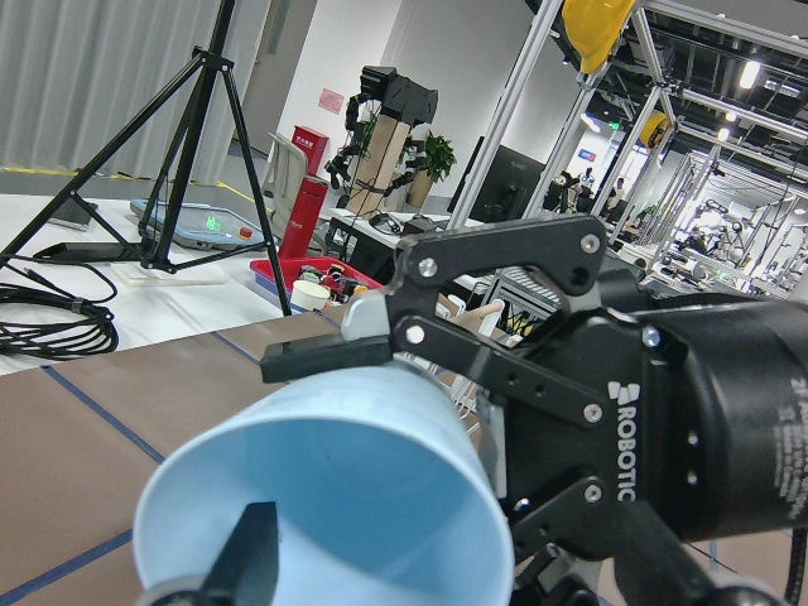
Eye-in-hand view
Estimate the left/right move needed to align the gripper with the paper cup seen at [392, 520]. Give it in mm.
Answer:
17 to the left
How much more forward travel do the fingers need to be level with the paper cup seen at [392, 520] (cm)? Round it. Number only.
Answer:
2
